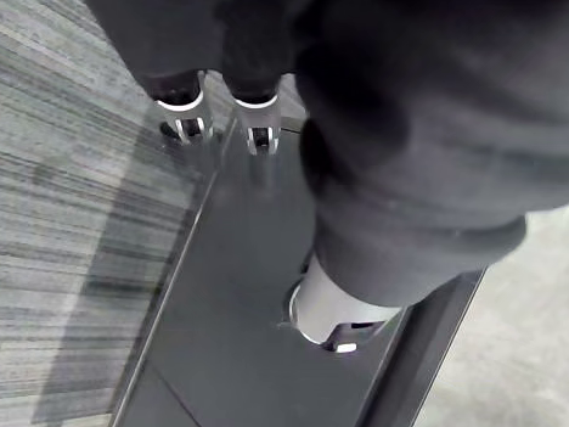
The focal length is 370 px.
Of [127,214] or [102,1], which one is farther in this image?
[127,214]

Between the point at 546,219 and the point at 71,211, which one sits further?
the point at 71,211

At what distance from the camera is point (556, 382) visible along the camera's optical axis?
0.223 m

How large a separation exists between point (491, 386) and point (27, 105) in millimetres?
646

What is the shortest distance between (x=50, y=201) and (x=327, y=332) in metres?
0.612

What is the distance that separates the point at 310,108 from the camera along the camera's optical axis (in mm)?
68

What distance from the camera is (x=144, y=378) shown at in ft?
1.638

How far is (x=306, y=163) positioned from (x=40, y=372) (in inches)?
31.20

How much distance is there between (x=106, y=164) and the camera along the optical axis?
0.641 metres

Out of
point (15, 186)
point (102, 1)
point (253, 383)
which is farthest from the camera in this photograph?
point (15, 186)

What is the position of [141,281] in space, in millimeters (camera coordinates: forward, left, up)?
(748, 281, -136)

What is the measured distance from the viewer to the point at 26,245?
59.9 centimetres

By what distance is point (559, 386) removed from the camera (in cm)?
22.1

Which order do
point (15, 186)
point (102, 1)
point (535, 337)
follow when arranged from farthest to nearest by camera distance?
point (15, 186), point (535, 337), point (102, 1)

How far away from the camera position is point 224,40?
0.260 ft

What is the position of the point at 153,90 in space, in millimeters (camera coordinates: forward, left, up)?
(118, 39, 37)

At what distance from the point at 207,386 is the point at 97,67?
1.607 ft

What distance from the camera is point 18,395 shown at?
2.164 ft

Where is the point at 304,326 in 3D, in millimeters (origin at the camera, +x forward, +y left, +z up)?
(132, -8, -41)

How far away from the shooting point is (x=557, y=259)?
23.8cm

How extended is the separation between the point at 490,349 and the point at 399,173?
25.2 centimetres

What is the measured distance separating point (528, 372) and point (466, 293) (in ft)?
0.212

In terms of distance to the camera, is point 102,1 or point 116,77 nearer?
point 102,1
